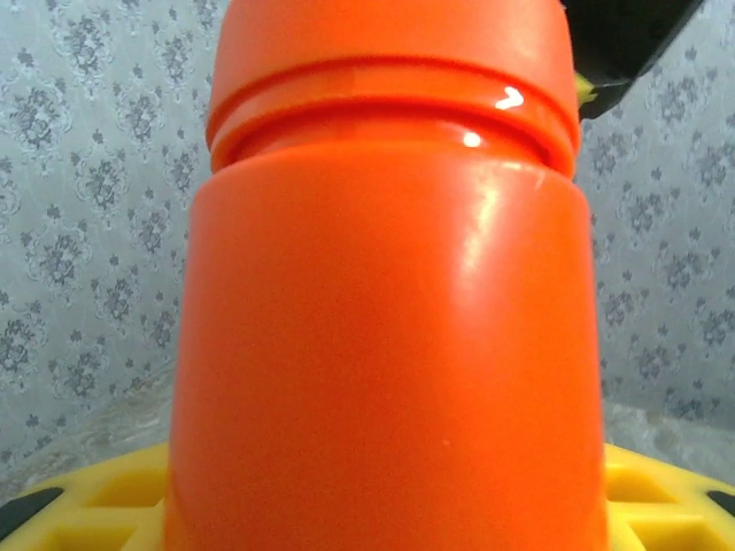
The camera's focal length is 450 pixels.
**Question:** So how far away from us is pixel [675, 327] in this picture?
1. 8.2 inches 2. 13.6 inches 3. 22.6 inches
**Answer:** 3. 22.6 inches

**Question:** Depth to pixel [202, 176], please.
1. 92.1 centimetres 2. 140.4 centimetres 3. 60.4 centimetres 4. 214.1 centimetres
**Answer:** 3. 60.4 centimetres

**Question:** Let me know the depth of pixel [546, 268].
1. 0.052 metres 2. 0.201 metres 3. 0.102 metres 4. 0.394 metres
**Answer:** 1. 0.052 metres

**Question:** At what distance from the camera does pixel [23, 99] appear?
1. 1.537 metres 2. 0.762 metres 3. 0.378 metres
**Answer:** 3. 0.378 metres

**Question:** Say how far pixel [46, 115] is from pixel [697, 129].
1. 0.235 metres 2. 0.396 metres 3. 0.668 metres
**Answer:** 3. 0.668 metres

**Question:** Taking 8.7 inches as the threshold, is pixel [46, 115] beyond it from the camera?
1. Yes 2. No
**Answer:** 1. Yes

